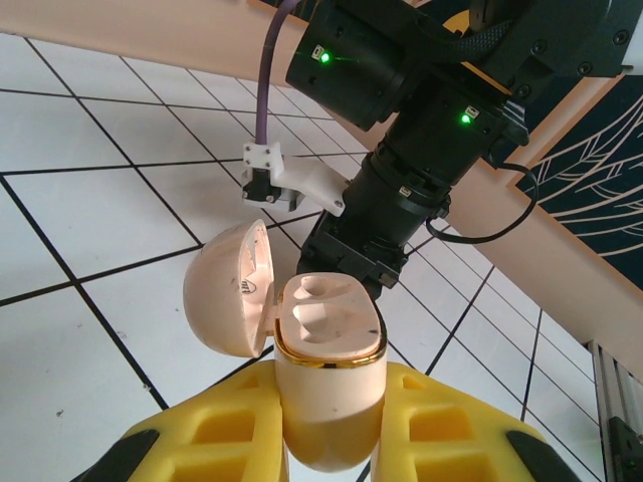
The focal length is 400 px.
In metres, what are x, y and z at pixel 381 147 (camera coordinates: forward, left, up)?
(0.253, -0.039, 0.061)

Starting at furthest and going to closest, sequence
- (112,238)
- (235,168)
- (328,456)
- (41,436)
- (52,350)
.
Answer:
(235,168) → (112,238) → (52,350) → (41,436) → (328,456)

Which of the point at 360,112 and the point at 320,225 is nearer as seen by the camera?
the point at 360,112

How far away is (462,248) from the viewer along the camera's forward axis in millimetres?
647

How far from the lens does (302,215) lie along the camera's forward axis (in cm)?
44.2

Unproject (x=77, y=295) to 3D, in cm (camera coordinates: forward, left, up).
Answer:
(23.2, 14.2, -3.1)

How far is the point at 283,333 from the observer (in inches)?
2.93

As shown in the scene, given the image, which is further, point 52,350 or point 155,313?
point 155,313

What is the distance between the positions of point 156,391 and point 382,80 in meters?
0.209

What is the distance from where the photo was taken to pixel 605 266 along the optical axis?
0.651m

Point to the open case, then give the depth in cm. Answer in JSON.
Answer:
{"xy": [327, 341], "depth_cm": 7.5}

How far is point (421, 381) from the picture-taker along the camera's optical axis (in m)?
0.080

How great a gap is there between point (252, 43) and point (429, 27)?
1.823 ft

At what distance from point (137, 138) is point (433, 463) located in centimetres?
39.4

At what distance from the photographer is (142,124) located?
399mm

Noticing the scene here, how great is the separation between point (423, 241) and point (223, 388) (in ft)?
1.747

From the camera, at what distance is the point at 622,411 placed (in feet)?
1.745

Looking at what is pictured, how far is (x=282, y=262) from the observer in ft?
1.190
